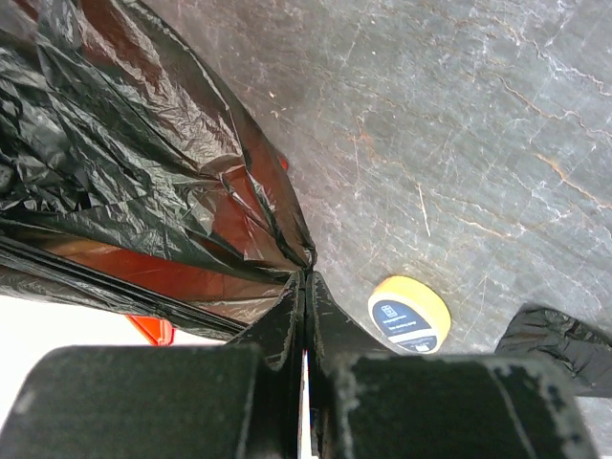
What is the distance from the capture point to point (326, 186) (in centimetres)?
49.6

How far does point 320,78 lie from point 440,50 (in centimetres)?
13.5

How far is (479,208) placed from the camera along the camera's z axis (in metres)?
0.37

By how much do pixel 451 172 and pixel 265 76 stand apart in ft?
0.81

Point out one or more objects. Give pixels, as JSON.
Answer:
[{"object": "film", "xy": [124, 163]}]

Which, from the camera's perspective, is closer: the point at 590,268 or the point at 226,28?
the point at 590,268

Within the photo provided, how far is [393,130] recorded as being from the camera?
1.261 ft

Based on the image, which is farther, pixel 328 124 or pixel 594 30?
pixel 328 124

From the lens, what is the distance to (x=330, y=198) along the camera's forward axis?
0.51 metres

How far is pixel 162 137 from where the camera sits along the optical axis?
176 mm

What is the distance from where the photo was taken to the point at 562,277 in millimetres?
359

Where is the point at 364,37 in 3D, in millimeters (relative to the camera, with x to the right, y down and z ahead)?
(49, -180, 347)

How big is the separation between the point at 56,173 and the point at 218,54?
351 mm

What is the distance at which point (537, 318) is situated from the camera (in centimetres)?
39.8

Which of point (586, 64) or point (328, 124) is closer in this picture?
point (586, 64)

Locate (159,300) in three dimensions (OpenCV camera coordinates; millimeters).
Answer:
(-63, 29, 155)

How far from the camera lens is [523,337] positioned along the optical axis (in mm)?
421

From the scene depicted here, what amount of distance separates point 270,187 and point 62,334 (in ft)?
2.01
